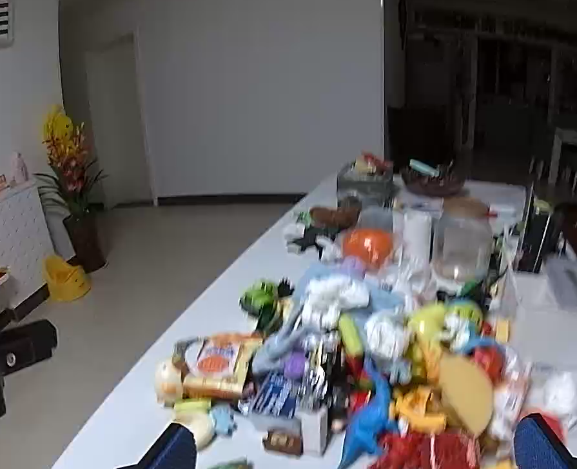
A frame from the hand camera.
<question>In terms of distance to the camera, which is greater: the surface at (290, 84) or the surface at (570, 370)? Answer in JSON.</question>
<answer>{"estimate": "surface at (290, 84)"}</answer>
<question>Could you estimate how far the surface at (167, 157) is from the camera? (in m) Answer in JSON.</question>
<answer>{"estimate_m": 3.97}</answer>
<question>ok so the surface at (124, 318) and the surface at (550, 55), which one is further away from the camera in this shot
Answer in JSON.</question>
<answer>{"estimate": "surface at (550, 55)"}</answer>
<question>distance from camera to the surface at (231, 345)? (in m) Answer in JSON.</question>
<answer>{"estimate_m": 0.52}</answer>
<question>camera to the surface at (82, 288) distance pls
(in m) Answer in JSON.</question>
<answer>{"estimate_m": 2.54}</answer>
<question>Roughly how far is the surface at (550, 55) from the surface at (124, 318) in the actual scene? (in m) Answer in JSON.</question>
<answer>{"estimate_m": 6.67}</answer>
